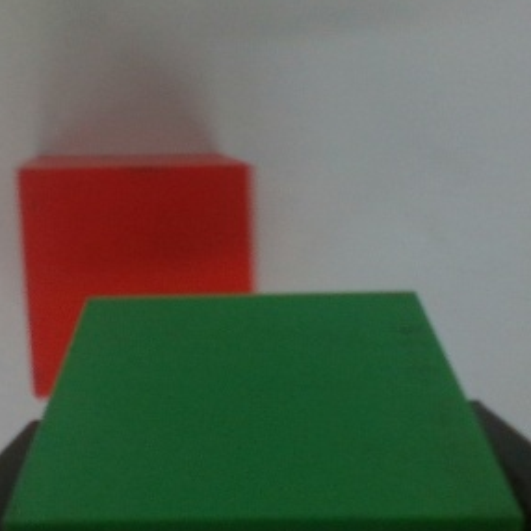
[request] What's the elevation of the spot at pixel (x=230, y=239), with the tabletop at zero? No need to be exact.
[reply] Its height is 40 millimetres.
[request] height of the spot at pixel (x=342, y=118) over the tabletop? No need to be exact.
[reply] Its height is 0 millimetres.
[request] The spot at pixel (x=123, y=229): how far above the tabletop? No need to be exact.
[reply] It's 40 millimetres up.
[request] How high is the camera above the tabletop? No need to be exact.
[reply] It's 221 millimetres up.
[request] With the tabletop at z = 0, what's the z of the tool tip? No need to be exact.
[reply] The tips are 110 millimetres up.
